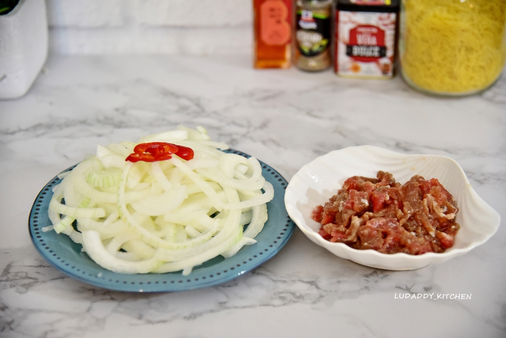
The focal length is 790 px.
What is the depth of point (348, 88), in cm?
89.5
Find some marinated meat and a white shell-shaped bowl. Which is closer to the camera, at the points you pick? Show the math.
Marinated meat: pixel (390, 215), depth ≈ 59.4 cm
White shell-shaped bowl: pixel (401, 170), depth ≈ 67.0 cm
Compare the depths: 59.4 < 67.0
Closer to the camera: marinated meat
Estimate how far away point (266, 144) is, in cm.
78.3
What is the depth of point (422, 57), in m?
0.819
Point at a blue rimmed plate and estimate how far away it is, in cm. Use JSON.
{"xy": [170, 280], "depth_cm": 55.6}
